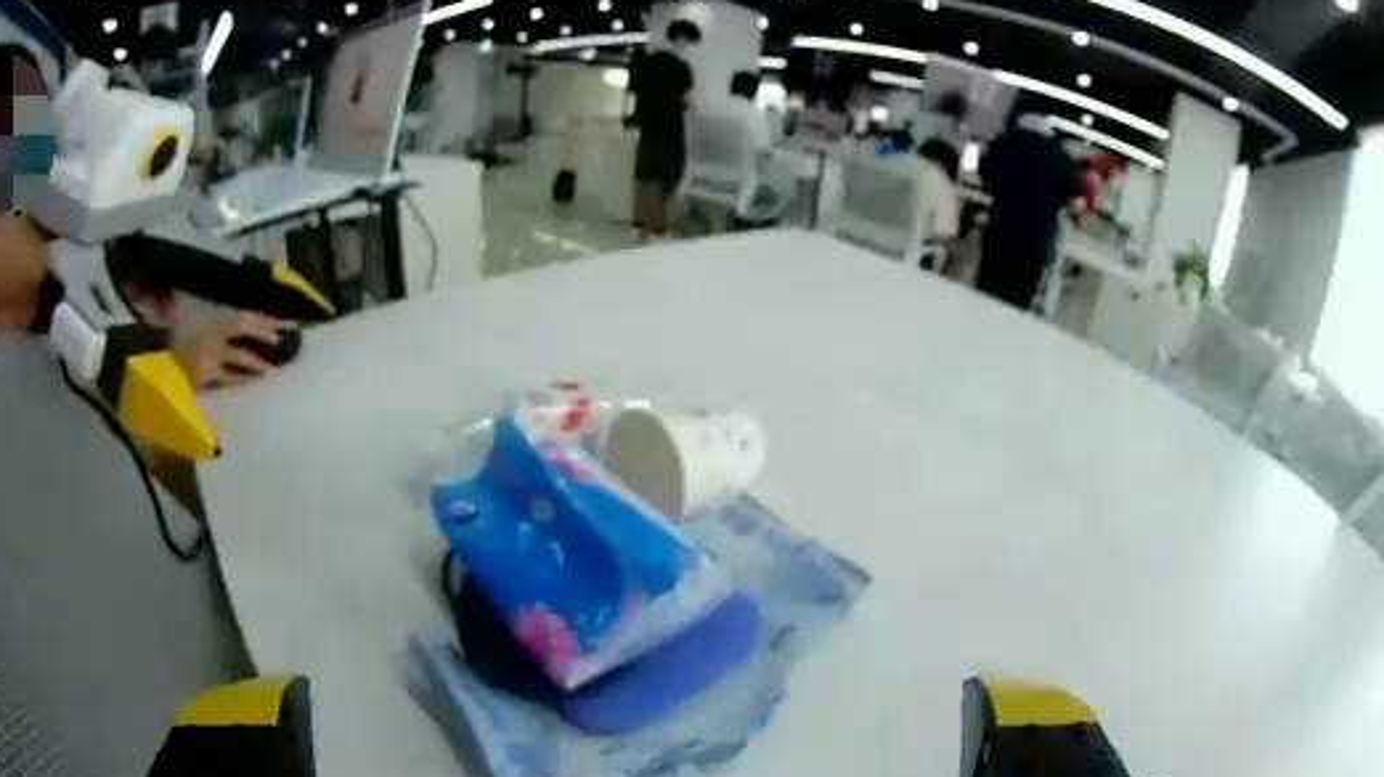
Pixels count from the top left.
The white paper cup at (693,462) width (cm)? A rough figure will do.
approx. 6 cm
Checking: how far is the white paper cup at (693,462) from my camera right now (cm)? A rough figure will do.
approx. 30 cm
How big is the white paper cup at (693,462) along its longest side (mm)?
approx. 95 mm
